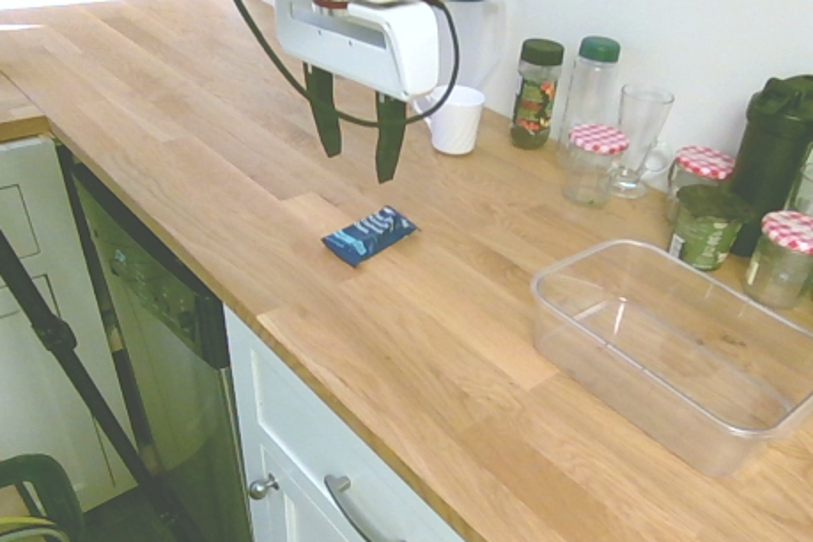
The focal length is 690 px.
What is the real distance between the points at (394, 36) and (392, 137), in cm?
11.3
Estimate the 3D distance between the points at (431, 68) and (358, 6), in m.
0.078
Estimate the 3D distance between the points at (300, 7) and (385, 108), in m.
0.135
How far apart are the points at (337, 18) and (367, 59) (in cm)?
5.1
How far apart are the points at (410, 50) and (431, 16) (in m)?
0.038
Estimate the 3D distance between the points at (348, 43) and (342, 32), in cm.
1.3
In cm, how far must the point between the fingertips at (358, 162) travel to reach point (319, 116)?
6.2
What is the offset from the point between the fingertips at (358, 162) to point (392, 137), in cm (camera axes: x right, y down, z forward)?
4.1, -1.1, -5.7
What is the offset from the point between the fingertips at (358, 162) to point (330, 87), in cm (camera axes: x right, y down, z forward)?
-2.6, -7.2, -1.9
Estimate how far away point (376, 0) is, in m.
0.559
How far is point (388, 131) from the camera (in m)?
0.661
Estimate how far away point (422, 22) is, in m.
0.584
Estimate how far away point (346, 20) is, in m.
0.621
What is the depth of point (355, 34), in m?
0.620
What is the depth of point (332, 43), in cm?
64.5
